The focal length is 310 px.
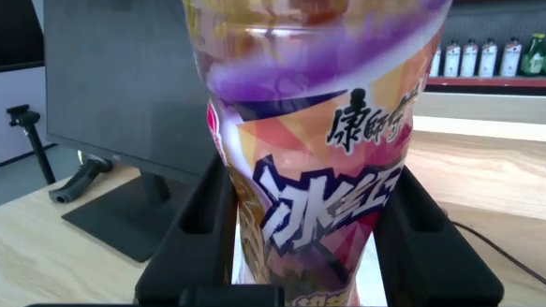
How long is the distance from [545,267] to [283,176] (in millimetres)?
414

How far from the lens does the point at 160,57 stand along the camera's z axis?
0.336m

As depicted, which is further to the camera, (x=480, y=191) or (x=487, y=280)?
(x=480, y=191)

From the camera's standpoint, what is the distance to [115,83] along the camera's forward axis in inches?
15.37

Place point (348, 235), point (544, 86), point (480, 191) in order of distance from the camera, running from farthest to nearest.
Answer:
point (544, 86) → point (480, 191) → point (348, 235)

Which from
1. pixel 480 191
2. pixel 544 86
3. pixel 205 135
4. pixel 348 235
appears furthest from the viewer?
pixel 544 86

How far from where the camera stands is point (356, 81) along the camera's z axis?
5.8cm

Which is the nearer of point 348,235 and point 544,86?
point 348,235

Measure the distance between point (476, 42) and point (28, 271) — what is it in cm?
195.9

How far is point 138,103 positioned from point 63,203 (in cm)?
32.3

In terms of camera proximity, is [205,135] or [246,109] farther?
[205,135]

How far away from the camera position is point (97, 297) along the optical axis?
35.4cm

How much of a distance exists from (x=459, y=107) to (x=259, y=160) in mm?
371

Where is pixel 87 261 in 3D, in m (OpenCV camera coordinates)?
(-0.246, 0.144, 0.409)

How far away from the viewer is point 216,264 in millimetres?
71

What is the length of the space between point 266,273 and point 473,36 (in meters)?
1.919

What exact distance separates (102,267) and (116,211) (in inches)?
4.51

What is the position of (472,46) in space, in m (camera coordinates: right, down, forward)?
(0.971, -0.522, 1.455)

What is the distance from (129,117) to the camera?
381mm

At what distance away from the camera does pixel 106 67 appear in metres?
0.400

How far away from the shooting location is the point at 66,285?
37.5cm

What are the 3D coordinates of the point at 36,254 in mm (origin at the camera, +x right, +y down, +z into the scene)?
(-332, 142, 435)

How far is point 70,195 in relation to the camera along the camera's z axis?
1.825 ft
